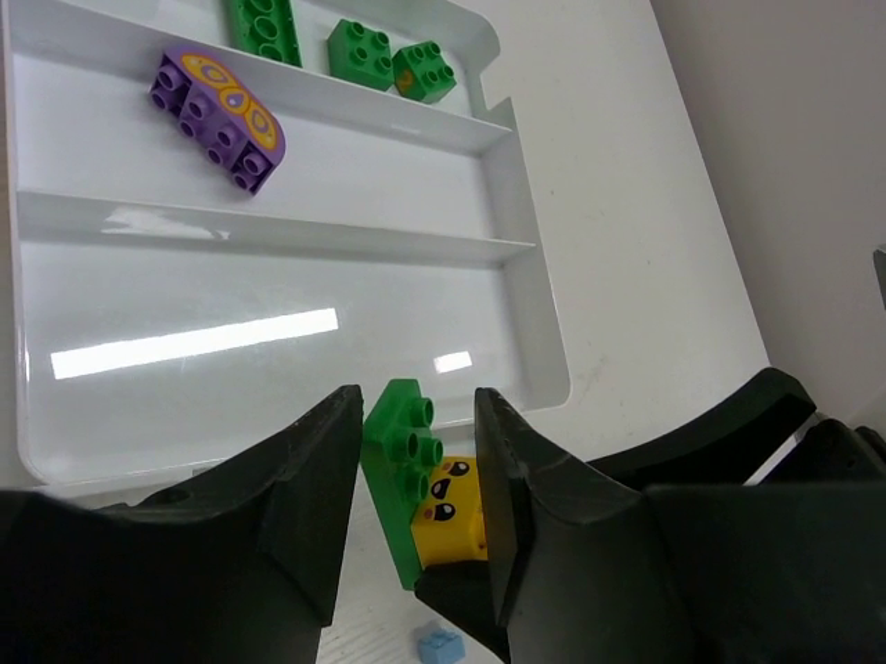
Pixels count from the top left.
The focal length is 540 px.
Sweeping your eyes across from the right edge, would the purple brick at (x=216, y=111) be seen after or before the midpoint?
after

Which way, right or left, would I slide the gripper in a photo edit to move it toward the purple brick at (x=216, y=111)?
left

